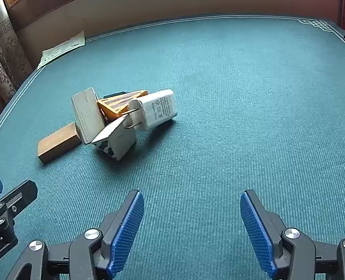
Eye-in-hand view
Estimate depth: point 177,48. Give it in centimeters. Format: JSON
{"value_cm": 32.0}

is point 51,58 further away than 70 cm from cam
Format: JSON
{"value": false}

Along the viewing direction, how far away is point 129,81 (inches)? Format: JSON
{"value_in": 11.2}

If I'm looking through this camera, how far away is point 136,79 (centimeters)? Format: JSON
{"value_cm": 28.3}

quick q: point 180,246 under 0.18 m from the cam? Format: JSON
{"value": true}

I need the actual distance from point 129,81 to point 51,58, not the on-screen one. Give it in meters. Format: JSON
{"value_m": 0.328}

